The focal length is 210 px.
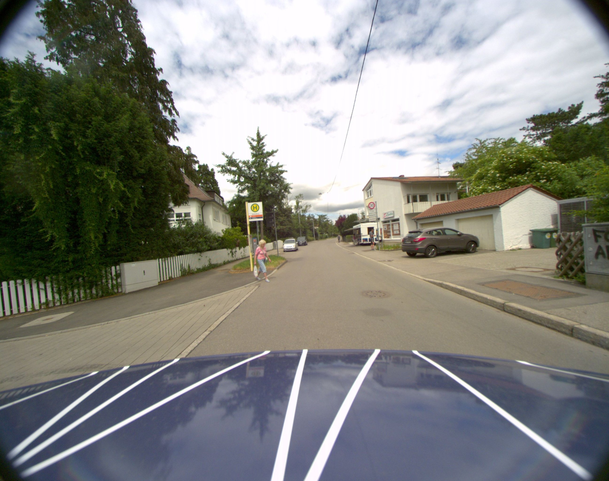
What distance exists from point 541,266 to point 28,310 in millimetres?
17267

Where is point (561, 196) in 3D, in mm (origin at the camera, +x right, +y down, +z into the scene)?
(16248, -2948, 13596)

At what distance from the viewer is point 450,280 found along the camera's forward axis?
7.08 metres

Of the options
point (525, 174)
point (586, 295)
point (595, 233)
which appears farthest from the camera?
point (525, 174)

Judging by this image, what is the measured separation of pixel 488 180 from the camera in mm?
16378

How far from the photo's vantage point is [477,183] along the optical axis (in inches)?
650

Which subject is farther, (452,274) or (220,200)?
(220,200)

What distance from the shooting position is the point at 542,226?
476 inches

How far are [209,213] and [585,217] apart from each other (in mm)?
26680

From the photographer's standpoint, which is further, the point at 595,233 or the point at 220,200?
the point at 220,200

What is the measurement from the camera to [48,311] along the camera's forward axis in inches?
269

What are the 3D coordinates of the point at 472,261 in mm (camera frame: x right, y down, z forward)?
(7916, 890, 10151)

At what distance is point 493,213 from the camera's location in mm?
11896

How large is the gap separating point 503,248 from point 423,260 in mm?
4066

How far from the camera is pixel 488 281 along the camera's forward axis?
6.17 m

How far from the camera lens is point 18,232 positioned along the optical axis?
661 centimetres

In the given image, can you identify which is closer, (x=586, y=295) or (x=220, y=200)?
(x=586, y=295)

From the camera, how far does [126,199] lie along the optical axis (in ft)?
24.4

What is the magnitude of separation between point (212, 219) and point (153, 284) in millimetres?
17240

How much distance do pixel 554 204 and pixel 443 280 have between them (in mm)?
11398

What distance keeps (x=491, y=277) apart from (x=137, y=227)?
12.9 m

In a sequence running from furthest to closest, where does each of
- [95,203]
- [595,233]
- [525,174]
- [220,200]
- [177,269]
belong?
[220,200], [525,174], [177,269], [95,203], [595,233]

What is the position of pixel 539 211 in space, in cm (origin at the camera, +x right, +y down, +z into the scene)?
(1316, -177, 1204)
